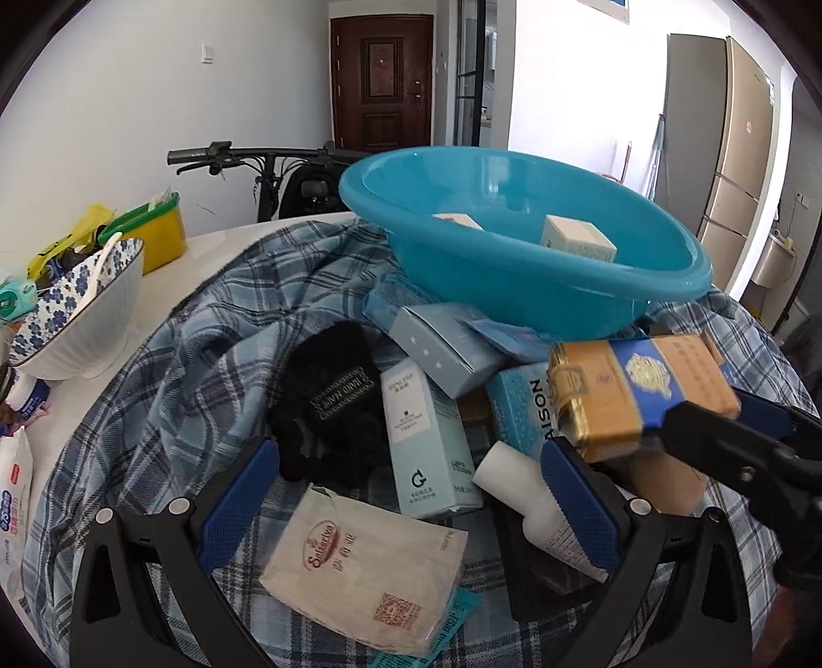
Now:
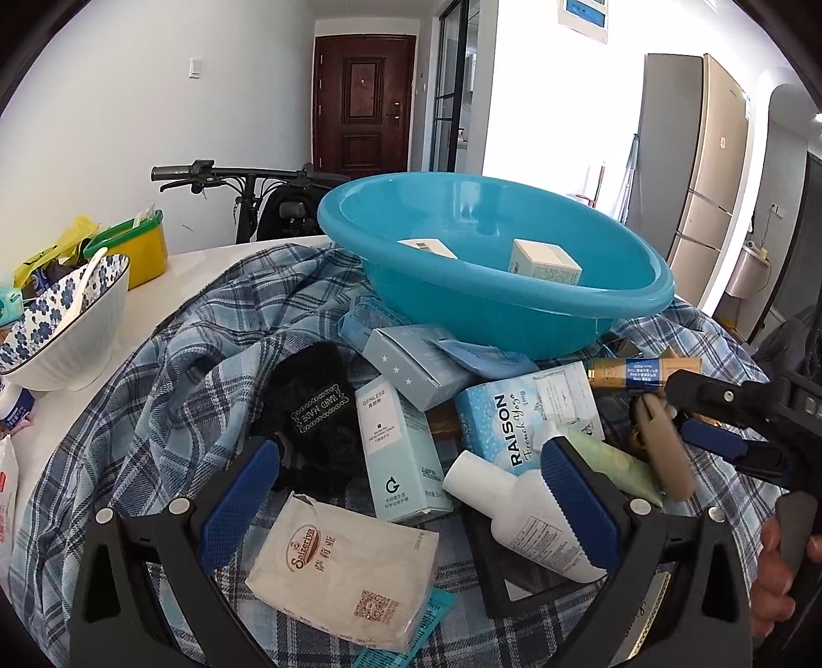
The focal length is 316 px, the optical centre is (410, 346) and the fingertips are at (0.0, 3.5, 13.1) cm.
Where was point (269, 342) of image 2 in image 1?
[288, 323]
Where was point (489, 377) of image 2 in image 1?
[524, 360]
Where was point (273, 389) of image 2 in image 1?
[291, 372]
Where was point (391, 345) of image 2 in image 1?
[420, 325]
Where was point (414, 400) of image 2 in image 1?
[444, 385]
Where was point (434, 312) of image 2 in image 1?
[464, 289]
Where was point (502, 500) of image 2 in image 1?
[535, 497]
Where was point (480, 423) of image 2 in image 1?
[514, 409]
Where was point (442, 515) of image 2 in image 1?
[471, 511]
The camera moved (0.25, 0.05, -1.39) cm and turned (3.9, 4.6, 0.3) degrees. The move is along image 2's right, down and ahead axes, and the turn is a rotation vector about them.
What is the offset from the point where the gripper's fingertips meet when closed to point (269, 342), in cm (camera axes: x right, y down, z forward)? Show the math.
Match in image 1: (288, 323)
Lens distortion: too large to triangulate
Estimated depth ≈ 18.5 cm
Right of the camera ≈ -8.9 cm
Down from the camera ≈ -0.2 cm
Offset = (right, down, depth) − fingertips = (-8.9, -0.2, 18.5) − (0.0, 3.5, 13.1) = (-8.9, -3.7, 5.4) cm
Between the fingers? no
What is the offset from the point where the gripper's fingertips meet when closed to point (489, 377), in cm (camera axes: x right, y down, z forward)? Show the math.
Match in image 1: (524, 360)
Lens distortion: small
Without the rotation = (524, 360) rotated by (-3.9, -4.6, -0.3) degrees = (497, 381)
Parallax in x = 497 − 489 = 8 px, too small to triangulate
Estimated depth ≈ 17.5 cm
Right of the camera ≈ 4.5 cm
Down from the camera ≈ 1.8 cm
Offset = (right, down, depth) − fingertips = (4.5, 1.8, 17.5) − (0.0, 3.5, 13.1) = (4.5, -1.7, 4.4) cm
Between the fingers? no
